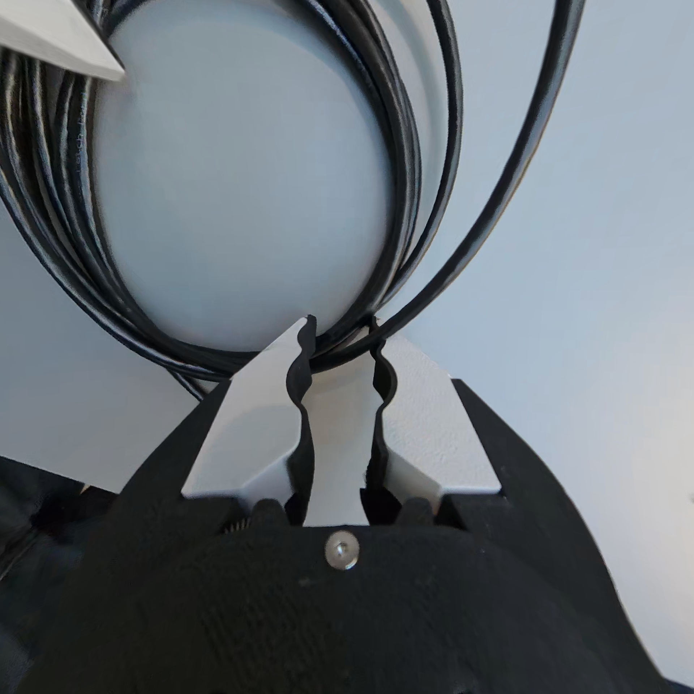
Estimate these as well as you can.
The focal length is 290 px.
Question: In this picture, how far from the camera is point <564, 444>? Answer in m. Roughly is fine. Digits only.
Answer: 0.18

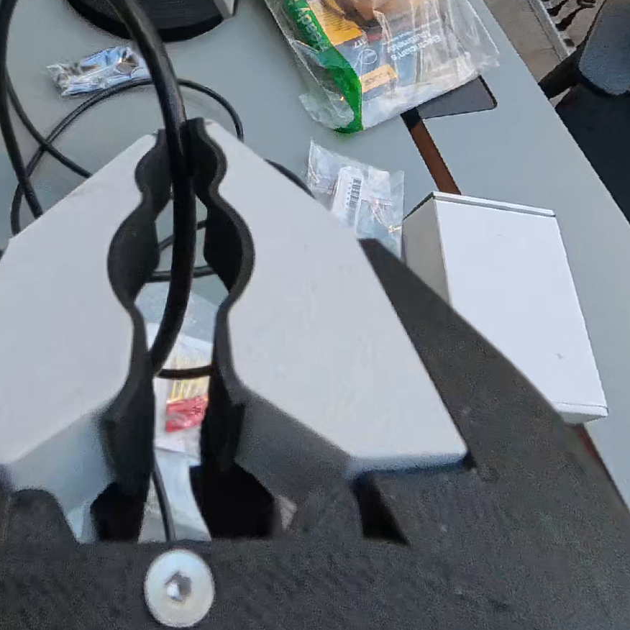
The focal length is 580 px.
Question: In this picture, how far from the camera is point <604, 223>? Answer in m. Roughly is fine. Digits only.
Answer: 0.60

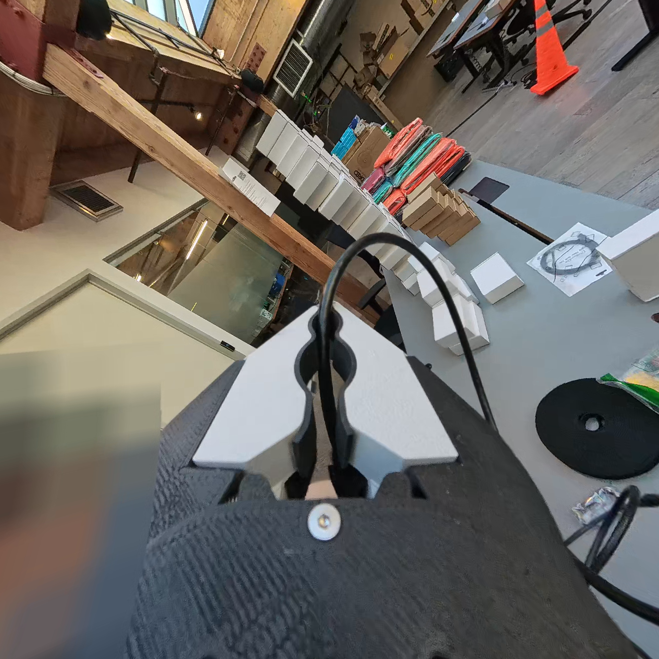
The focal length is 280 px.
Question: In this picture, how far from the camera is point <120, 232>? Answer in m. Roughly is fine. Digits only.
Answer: 2.77

